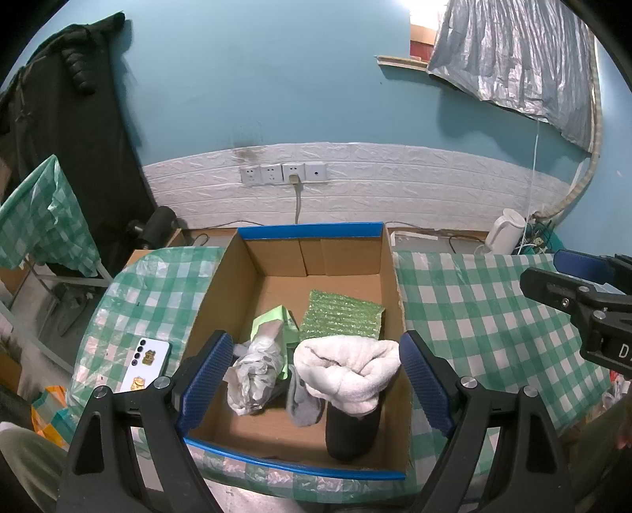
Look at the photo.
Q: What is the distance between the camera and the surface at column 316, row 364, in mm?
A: About 203 mm.
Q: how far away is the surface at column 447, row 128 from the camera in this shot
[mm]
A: About 672 mm.
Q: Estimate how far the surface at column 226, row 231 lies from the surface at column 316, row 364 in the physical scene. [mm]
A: About 1035 mm.
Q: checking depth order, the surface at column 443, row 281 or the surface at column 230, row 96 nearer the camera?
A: The surface at column 443, row 281.
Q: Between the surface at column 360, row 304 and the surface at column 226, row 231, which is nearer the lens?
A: The surface at column 360, row 304.
